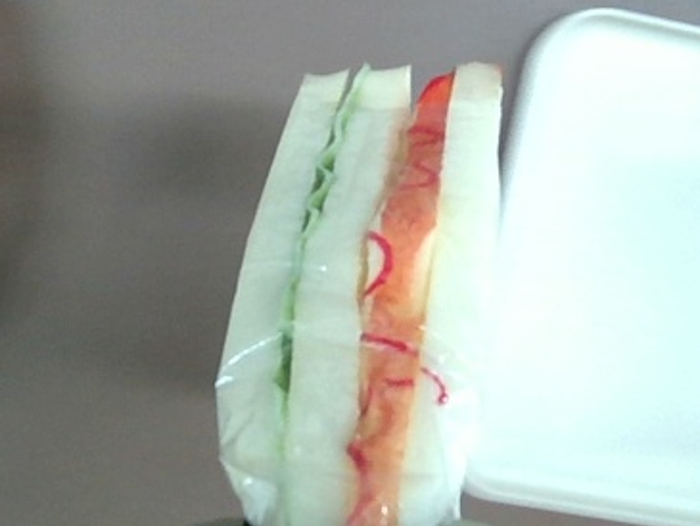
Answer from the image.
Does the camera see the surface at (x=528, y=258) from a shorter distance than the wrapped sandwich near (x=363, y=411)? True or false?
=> false
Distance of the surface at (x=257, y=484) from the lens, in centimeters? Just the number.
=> 12.1
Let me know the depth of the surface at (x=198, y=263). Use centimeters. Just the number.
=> 39.9
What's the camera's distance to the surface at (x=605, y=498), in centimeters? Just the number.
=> 41.1
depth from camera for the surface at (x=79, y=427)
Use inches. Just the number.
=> 16.9
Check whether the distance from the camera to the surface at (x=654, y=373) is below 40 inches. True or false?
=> true
